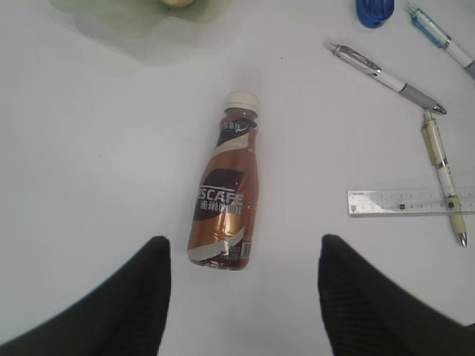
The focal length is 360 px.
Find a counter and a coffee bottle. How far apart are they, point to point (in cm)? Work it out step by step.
Counter: pixel (89, 170), depth ≈ 36.6 cm
Coffee bottle: pixel (225, 196), depth ≈ 31.6 cm
Difference in the image plane ≈ 13.9 cm
Depth difference = 36.6 − 31.6 = 5.0 cm
Straight-line distance = √(difference in the image plane² + depth difference²) = √(13.9² + 5.0²) = 14.8 cm
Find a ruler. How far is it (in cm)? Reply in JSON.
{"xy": [400, 201], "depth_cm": 38.4}
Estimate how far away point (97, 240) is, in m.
0.359
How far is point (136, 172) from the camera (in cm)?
36.9
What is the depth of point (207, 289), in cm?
36.2
